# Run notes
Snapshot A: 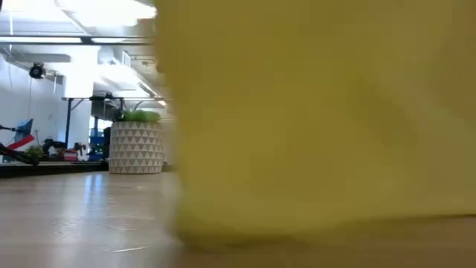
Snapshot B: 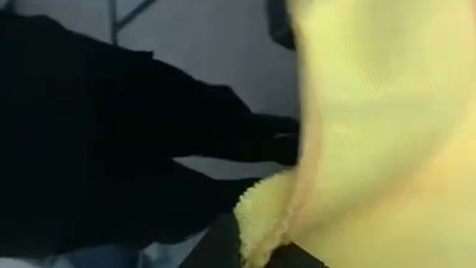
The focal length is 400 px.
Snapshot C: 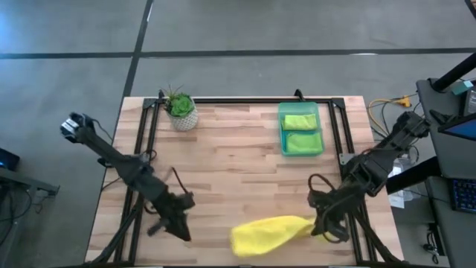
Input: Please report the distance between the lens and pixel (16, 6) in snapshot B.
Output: around 3.61 m
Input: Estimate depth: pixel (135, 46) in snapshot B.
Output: around 2.16 m
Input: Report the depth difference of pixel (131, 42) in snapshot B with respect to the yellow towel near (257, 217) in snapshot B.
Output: around 2.09 m
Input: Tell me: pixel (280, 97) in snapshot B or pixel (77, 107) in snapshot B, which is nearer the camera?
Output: pixel (77, 107) in snapshot B
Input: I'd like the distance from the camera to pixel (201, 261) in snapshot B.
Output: around 0.08 m
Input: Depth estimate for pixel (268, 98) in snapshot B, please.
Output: around 1.50 m
